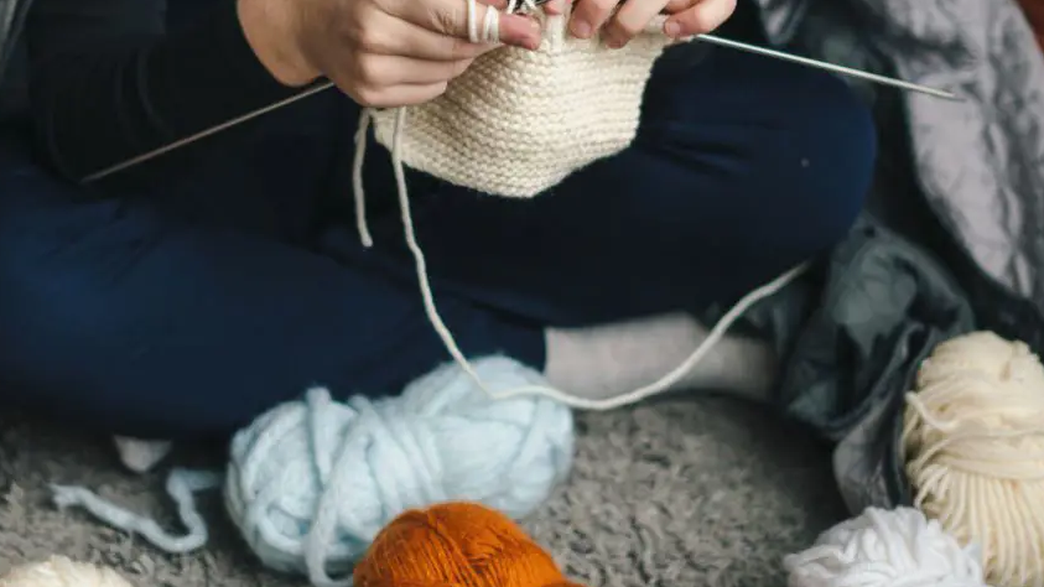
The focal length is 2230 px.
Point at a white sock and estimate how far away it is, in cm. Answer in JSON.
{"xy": [656, 358], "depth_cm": 128.3}
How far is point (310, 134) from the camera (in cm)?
124.2
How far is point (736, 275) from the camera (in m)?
1.258
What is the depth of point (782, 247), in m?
1.241
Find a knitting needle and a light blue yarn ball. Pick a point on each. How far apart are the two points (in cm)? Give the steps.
Knitting needle: pixel (737, 45), depth ≈ 103.7 cm
Light blue yarn ball: pixel (390, 462), depth ≈ 115.0 cm
Difference across the image ≈ 26.2 cm
Depth difference = 115.0 - 103.7 = 11.3 cm
Straight-line distance = √(difference across the image² + depth difference²) = √(26.2² + 11.3²) = 28.5 cm
